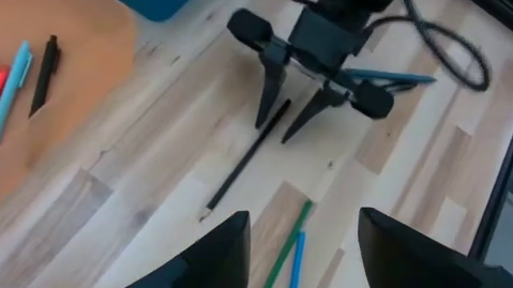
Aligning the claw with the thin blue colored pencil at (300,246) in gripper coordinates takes 20 millimeters right and 150 millimeters down.
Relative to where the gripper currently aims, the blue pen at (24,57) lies 262 millimeters left and 39 millimeters up.
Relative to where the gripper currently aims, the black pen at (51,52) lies 239 millimeters left and 42 millimeters up.
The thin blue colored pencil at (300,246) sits 264 millimeters from the gripper's fingertips.
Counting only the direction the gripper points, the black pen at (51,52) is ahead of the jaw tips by 277 millimeters.
